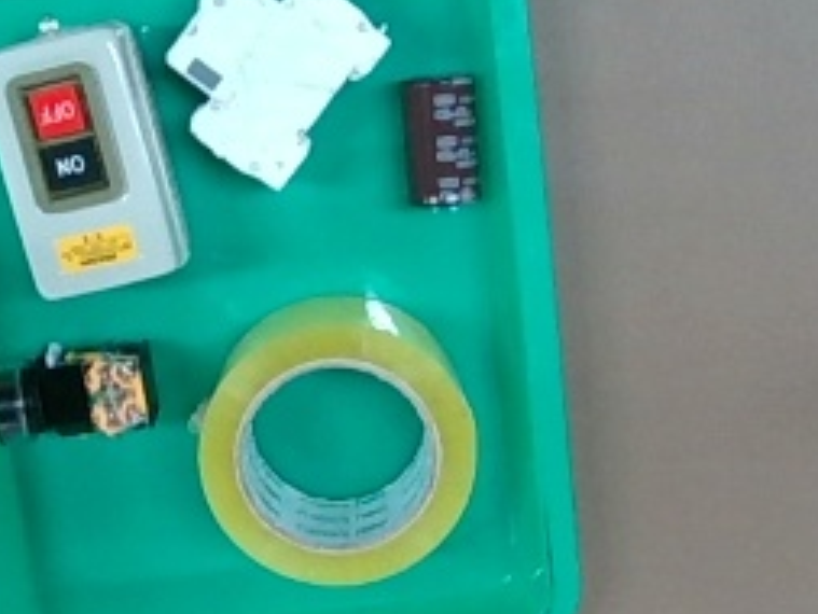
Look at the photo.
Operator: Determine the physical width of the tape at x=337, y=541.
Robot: That'd be about 108mm.
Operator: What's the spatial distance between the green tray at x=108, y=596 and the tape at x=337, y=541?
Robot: It comes to 120mm.
